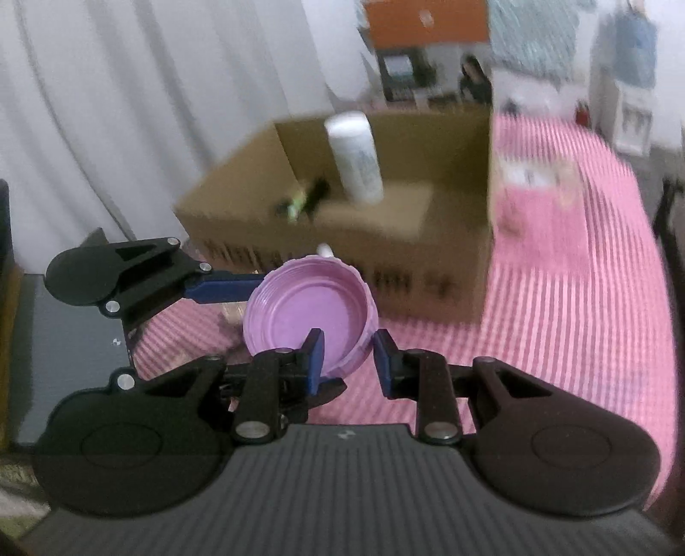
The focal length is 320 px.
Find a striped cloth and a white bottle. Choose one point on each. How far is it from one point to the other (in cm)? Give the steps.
Striped cloth: pixel (556, 299), depth ≈ 28.8 cm
White bottle: pixel (355, 158), depth ≈ 37.1 cm
Gap across the image ≈ 27.0 cm
Depth gap = 37.1 - 28.8 = 8.3 cm
Distance = √(gap across the image² + depth gap²) = √(27.0² + 8.3²) = 28.2 cm
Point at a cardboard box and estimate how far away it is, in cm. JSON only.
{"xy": [342, 205], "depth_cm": 44.4}
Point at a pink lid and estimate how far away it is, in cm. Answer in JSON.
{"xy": [308, 308], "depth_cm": 16.1}
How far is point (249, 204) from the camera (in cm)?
43.7
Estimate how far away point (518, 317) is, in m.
0.285
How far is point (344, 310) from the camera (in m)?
0.156
